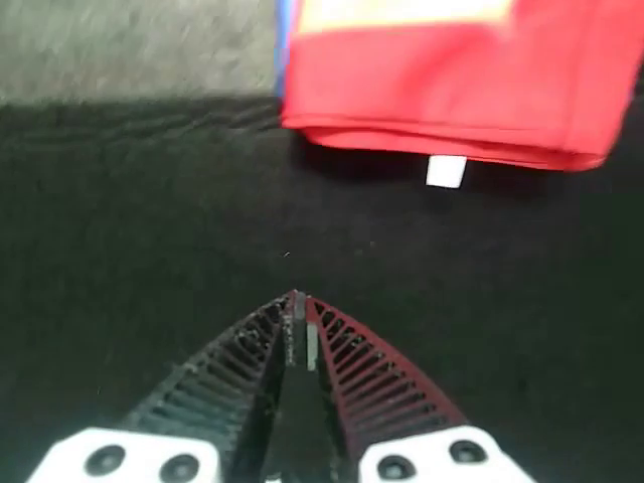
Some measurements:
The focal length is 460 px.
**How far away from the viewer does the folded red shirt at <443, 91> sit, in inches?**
8.4

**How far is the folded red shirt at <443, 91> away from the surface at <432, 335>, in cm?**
14.6

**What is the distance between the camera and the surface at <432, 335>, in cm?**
28.2

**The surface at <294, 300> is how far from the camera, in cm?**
13.0

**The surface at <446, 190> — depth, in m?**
0.266

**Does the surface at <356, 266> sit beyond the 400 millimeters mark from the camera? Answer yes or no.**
no

